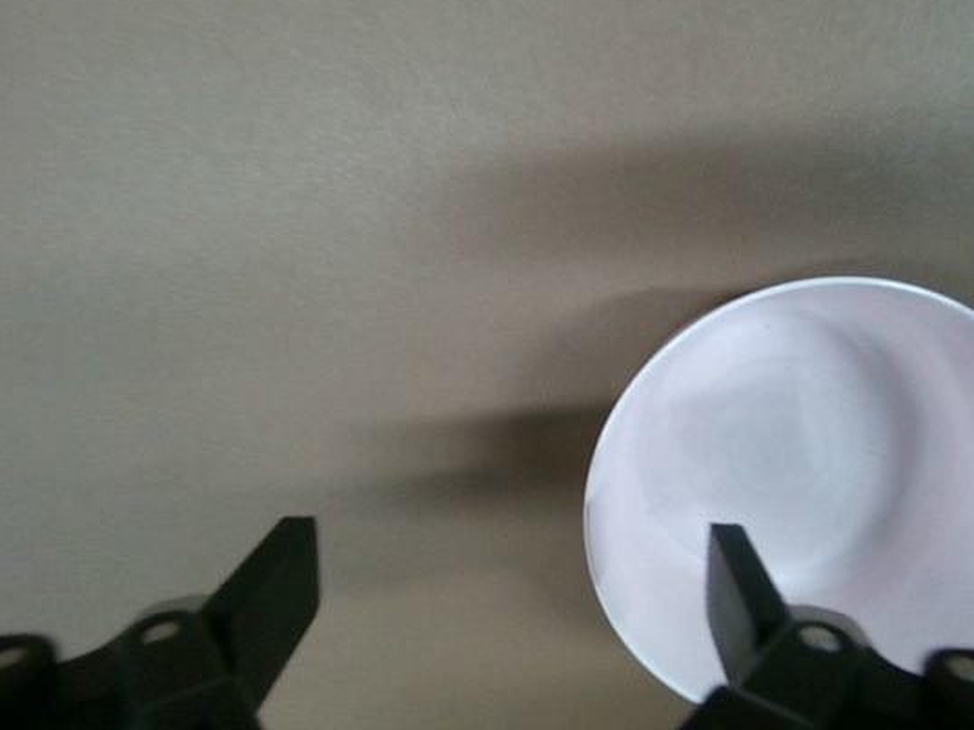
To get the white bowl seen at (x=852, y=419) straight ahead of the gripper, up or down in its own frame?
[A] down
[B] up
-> [B]
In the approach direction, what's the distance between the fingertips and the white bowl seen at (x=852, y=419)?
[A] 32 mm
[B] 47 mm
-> [B]
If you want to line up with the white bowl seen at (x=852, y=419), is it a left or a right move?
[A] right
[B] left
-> [A]
